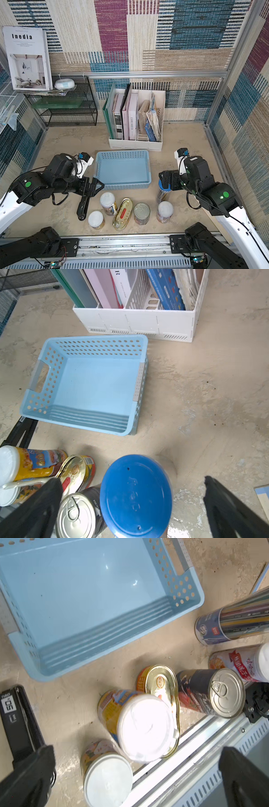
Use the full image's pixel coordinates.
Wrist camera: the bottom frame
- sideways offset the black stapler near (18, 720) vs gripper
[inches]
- Estimate: 6.2 inches to the left.
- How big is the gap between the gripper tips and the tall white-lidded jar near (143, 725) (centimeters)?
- My estimate: 9.9 centimeters.
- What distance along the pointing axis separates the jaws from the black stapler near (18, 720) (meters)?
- 0.110 meters.
